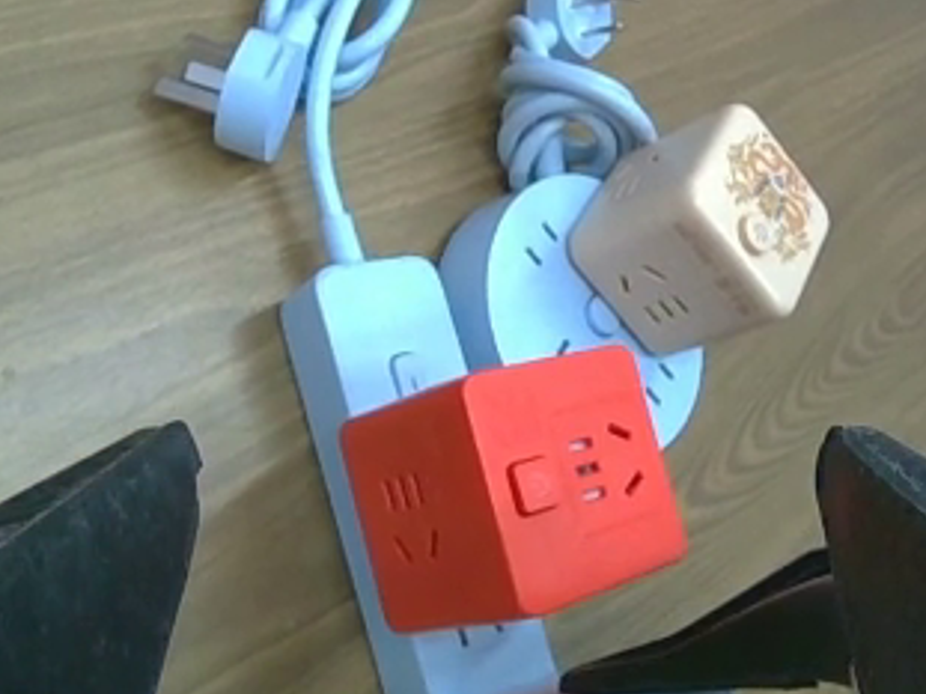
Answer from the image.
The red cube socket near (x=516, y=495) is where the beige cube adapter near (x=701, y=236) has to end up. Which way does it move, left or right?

Left.

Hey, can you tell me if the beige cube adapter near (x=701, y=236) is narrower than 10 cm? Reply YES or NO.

YES.

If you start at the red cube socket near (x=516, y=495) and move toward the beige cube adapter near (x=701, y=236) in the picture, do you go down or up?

Up.

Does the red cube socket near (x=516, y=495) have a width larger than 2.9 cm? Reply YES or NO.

YES.

